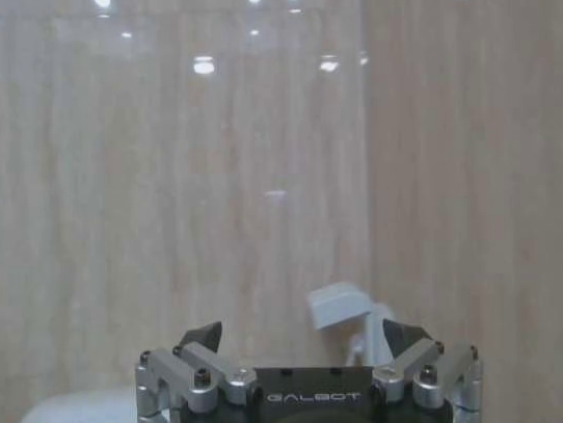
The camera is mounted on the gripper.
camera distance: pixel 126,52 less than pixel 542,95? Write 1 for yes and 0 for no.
0

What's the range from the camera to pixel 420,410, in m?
0.113 metres

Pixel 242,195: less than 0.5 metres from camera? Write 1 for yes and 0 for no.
0

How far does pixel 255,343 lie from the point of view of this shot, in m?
0.765 metres

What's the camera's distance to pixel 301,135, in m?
0.813 metres

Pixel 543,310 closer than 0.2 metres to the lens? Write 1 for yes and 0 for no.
0

